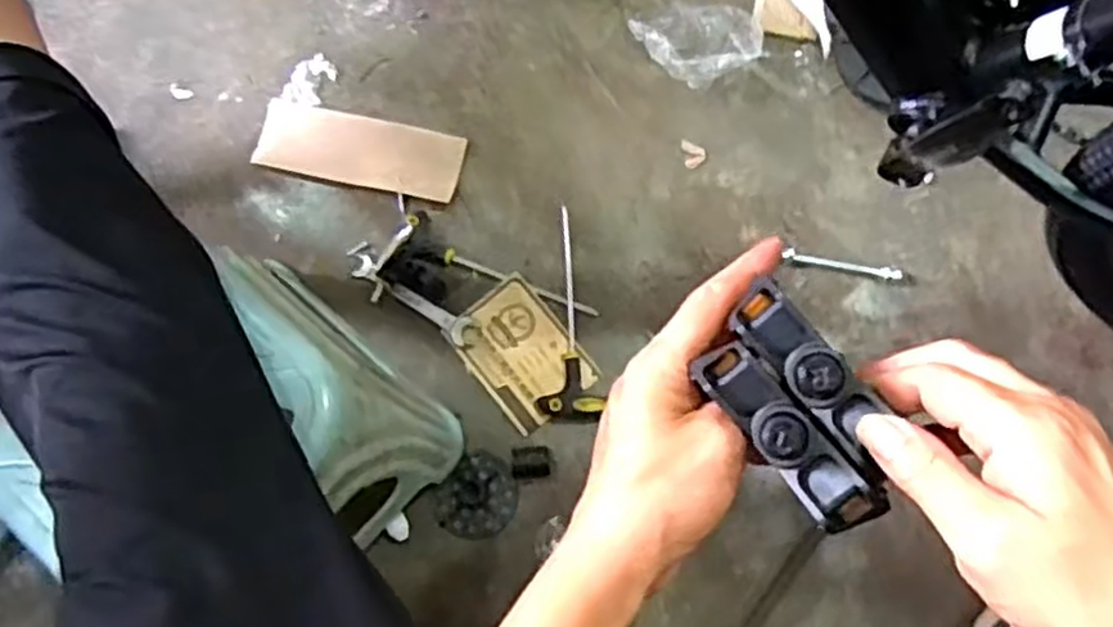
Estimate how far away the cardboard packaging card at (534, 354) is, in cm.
80.7
